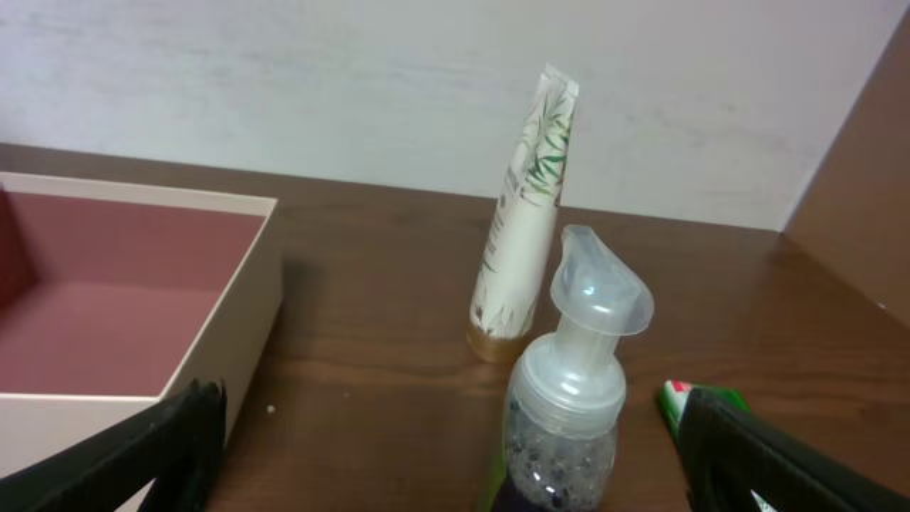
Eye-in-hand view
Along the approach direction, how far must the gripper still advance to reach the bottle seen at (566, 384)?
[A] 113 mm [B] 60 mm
B
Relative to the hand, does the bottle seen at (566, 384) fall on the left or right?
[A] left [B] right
B
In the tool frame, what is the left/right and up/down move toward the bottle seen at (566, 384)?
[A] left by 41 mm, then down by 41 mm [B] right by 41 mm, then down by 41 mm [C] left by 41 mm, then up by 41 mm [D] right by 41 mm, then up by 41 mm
B
